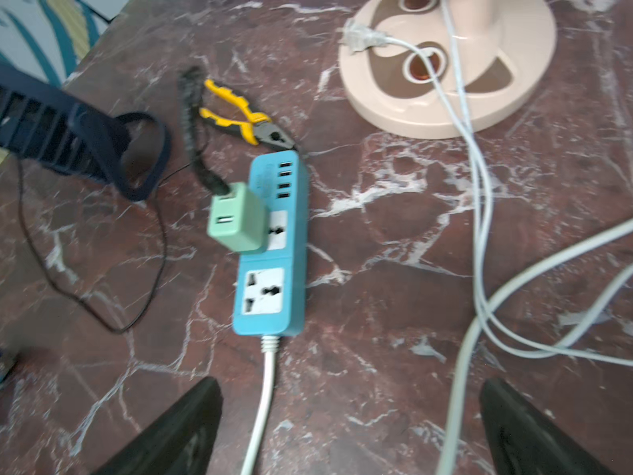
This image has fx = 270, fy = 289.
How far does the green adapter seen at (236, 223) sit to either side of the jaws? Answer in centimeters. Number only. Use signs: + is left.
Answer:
8.2
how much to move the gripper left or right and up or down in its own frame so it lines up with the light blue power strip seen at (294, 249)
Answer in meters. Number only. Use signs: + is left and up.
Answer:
0.049, -0.025
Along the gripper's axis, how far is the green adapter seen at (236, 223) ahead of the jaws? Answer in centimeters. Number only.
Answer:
11.3
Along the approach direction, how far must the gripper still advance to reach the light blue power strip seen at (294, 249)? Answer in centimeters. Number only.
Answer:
13.9
